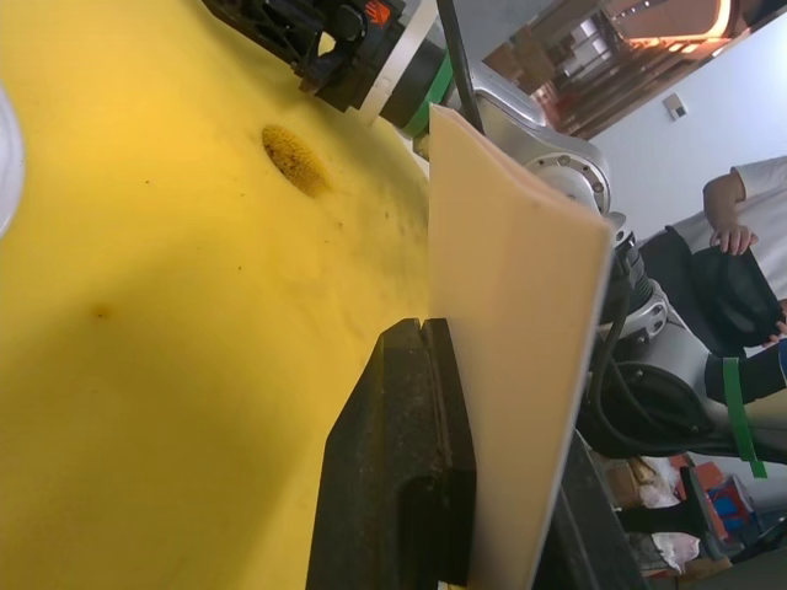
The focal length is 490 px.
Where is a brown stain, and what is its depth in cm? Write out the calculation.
Pixel: (288, 153)
Edges: (263, 128), (325, 190)
Apparent size = √((325 - 263)² + (190 - 128)²) = 88 px
True size ≈ 3.9 cm
Depth = focal length · true size / apparent size = 490 · 3.9 / 88 = 21.7 cm
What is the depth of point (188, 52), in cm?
20.3
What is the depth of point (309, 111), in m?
0.26
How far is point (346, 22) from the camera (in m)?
0.24
